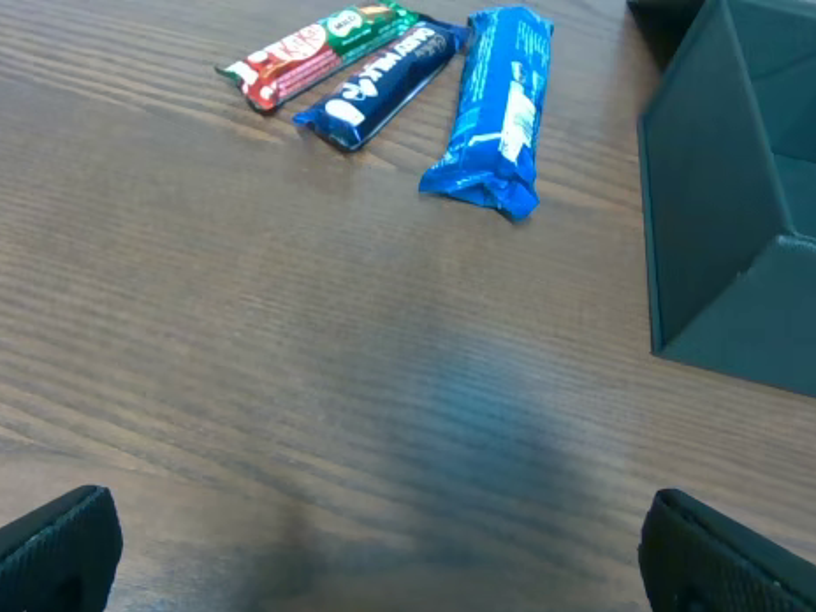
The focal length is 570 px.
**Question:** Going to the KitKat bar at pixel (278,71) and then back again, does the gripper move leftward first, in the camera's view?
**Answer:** yes

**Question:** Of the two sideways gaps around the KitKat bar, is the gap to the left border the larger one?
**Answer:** no

